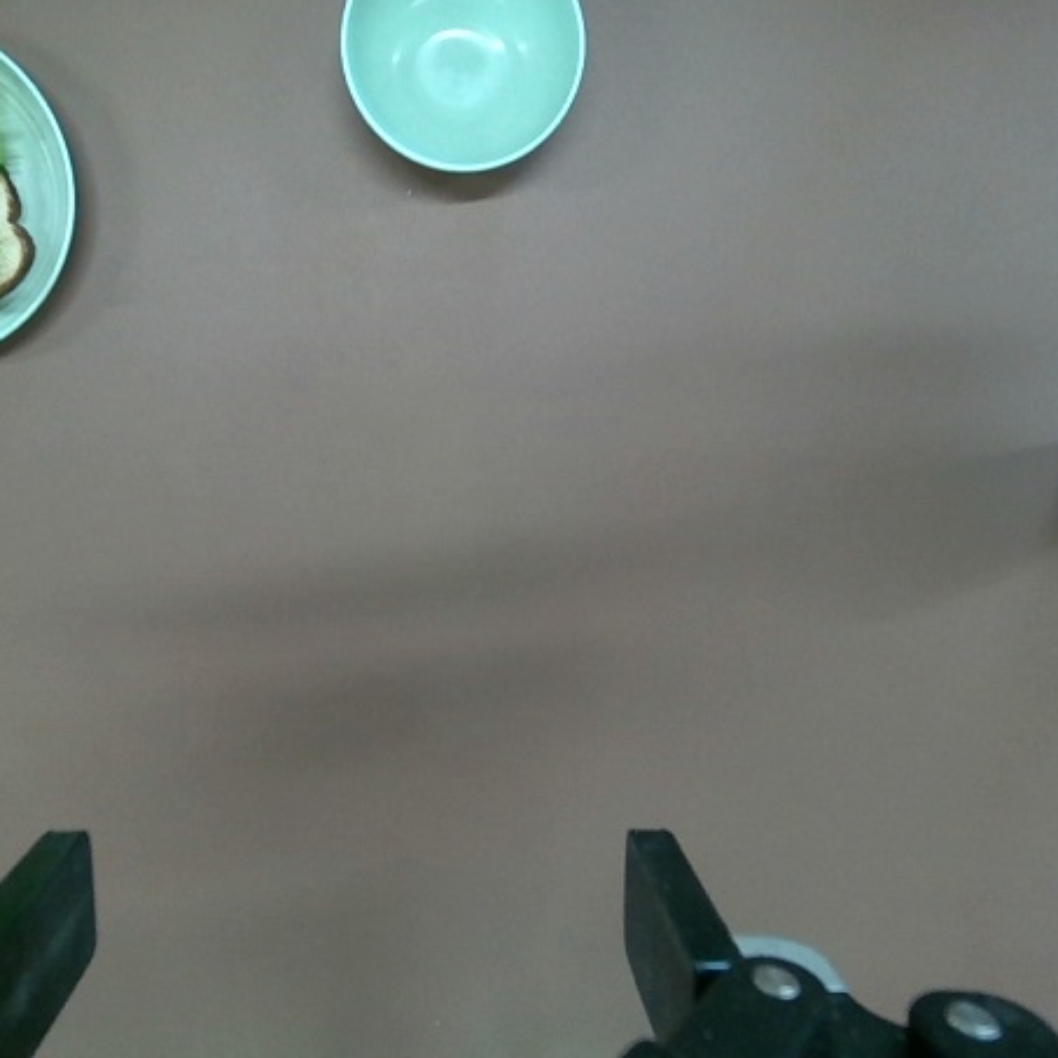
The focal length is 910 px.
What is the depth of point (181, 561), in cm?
58.9
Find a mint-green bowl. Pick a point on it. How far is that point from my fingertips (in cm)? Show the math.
Where the fingertips would meet: pixel (361, 849), depth ≈ 16.4 cm
Mint-green bowl: pixel (465, 40), depth ≈ 53.4 cm
Ahead = object depth - fingertip depth = 53.4 - 16.4 = 37.0 cm
Right of the fingertips ≈ 3.9 cm
Down from the fingertips ≈ -33.9 cm
Total distance = sqrt(ahead^2 + right^2 + down^2) = sqrt(37.0^2 + 3.9^2 + (-33.9)^2) = 50.3 cm
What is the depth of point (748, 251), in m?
0.569
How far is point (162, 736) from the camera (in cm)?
60.6
